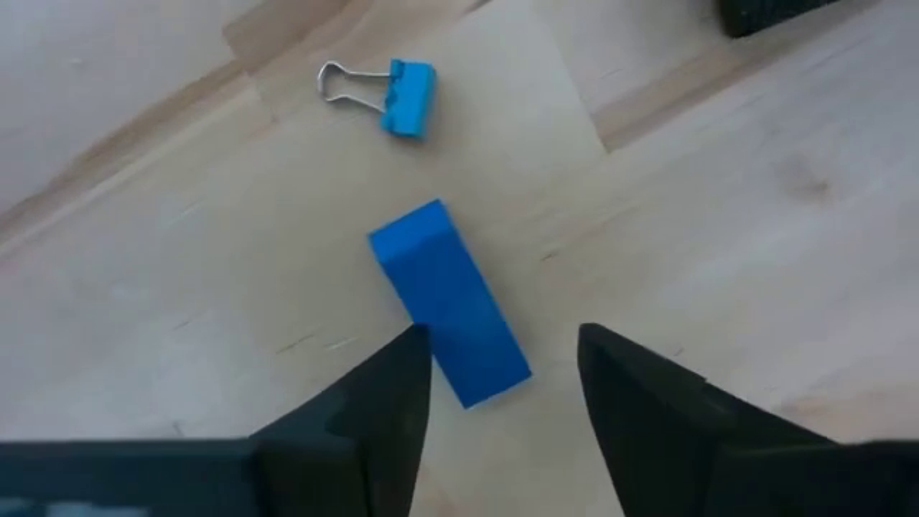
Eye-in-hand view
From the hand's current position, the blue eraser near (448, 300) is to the left.
